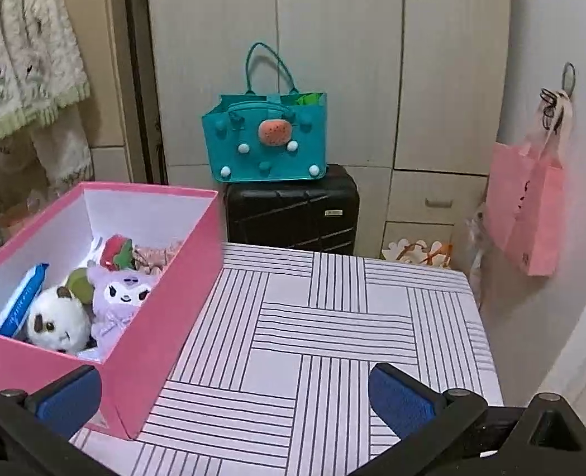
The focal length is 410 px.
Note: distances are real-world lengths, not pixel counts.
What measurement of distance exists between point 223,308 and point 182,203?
142 millimetres

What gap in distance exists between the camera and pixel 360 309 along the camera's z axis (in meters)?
0.49

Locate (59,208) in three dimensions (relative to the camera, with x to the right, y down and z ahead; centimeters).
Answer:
(-29.3, -4.3, 46.8)

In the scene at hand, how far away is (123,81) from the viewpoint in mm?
1226

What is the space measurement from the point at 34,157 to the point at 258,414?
1362 mm

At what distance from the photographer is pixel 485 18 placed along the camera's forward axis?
1032 millimetres

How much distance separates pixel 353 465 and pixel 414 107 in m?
1.09

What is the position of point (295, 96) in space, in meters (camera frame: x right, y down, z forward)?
(0.014, -0.389, 1.105)

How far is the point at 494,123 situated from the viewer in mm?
1208

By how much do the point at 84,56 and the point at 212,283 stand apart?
1.08 meters

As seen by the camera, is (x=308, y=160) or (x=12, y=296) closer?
(x=12, y=296)

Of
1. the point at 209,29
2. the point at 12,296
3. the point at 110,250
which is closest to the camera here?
the point at 12,296

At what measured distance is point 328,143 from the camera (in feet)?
4.07

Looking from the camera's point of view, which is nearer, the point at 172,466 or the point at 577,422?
the point at 577,422

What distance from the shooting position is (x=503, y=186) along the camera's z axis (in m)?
1.04

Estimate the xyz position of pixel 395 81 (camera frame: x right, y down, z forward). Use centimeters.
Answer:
(30.9, -46.0, 114.2)

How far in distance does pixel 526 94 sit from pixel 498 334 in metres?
0.73

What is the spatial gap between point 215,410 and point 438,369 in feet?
0.78

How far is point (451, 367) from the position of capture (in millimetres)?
418

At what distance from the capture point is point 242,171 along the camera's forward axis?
3.521 ft

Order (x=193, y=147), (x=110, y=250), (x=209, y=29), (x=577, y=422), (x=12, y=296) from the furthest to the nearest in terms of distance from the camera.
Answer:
(x=193, y=147) > (x=209, y=29) > (x=110, y=250) > (x=12, y=296) > (x=577, y=422)

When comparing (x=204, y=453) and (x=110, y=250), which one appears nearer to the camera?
(x=204, y=453)

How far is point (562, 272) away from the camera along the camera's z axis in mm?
842
